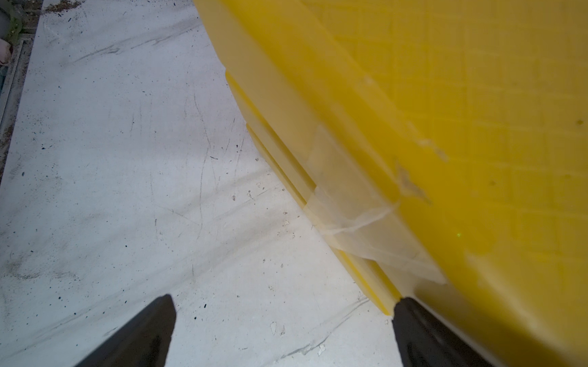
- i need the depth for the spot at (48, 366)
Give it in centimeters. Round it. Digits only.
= 24
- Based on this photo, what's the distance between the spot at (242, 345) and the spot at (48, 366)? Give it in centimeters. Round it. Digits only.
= 21
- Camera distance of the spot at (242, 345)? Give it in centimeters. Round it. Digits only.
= 25
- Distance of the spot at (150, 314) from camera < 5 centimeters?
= no
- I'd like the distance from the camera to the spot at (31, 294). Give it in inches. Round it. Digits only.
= 10
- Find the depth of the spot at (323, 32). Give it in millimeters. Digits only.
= 67
